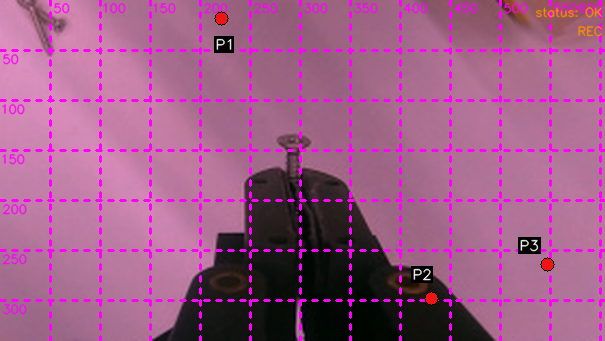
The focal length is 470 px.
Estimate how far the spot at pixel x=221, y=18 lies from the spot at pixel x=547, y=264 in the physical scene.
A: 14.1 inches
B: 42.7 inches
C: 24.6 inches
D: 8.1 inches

D

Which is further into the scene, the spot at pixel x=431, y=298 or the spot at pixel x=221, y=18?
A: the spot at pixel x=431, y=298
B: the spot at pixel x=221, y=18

B

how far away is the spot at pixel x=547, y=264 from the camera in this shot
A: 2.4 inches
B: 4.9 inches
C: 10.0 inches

C

